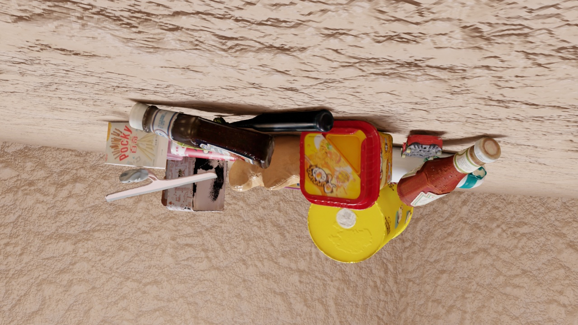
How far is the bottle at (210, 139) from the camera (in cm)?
56.0
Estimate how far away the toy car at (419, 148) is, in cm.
60.9
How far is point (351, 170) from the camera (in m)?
0.524
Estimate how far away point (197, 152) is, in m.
0.810
